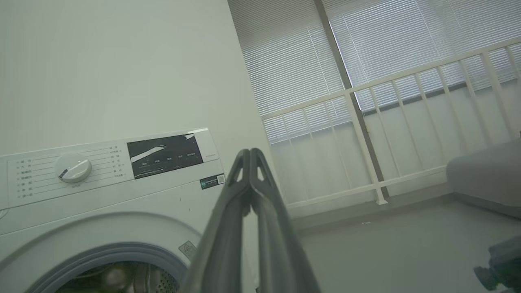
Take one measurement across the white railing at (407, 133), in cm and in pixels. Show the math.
True span ≈ 80.2 cm
Opposite edges: (389, 75), (421, 177)
Span in the image = √((421 − 389)² + (177 − 75)²) = 107 px
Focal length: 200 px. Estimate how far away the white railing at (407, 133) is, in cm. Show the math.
Depth = focal length × true span ÷ span in the image = 200 × 80.2 ÷ 107 = 149.9 cm
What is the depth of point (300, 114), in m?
1.64
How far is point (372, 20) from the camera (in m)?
1.50
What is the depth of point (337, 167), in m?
1.61
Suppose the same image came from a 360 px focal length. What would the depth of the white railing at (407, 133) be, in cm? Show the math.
Depth = focal length × true span ÷ span in the image = 360 × 80.2 ÷ 107 = 269.8 cm
